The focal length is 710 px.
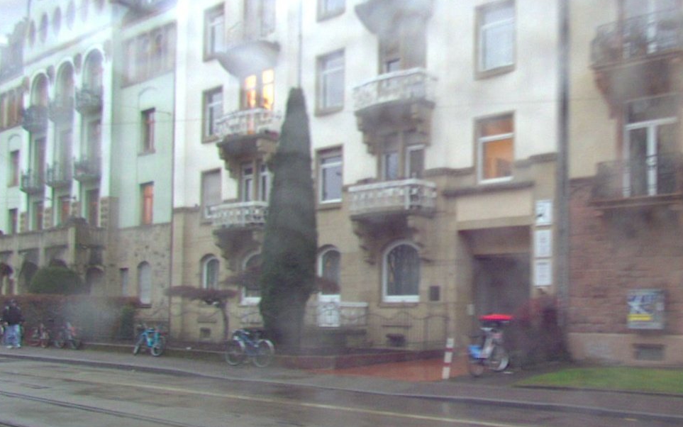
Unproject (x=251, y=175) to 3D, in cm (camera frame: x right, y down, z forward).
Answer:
(-361, -150, 3080)

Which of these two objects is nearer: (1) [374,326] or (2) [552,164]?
(2) [552,164]

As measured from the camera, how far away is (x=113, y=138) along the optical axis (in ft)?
124

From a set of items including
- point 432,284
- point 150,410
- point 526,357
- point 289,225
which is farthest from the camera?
point 432,284

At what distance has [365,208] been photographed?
23.2 meters

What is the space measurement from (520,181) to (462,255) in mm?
3010

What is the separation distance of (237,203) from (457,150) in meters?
11.0

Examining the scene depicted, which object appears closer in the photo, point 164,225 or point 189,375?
point 189,375

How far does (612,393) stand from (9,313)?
23.1 m

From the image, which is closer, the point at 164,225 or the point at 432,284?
the point at 432,284

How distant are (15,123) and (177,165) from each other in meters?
18.4

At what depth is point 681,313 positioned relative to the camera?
16.7 metres

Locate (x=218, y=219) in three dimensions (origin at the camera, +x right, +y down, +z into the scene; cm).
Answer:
(-473, 27, 2926)

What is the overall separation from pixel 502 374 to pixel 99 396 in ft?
27.0

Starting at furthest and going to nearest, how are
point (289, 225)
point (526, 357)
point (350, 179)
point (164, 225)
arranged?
point (164, 225), point (350, 179), point (289, 225), point (526, 357)

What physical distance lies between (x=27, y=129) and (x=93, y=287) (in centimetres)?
1127

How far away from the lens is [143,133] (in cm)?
3691

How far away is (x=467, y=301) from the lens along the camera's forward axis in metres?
22.0

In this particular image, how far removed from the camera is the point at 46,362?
22430mm

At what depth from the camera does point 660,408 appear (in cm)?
1030

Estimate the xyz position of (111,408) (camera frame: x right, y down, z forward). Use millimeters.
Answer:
(-3366, 2850, 11053)

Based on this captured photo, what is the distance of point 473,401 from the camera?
12.3 m

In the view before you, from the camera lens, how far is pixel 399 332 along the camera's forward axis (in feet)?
75.0
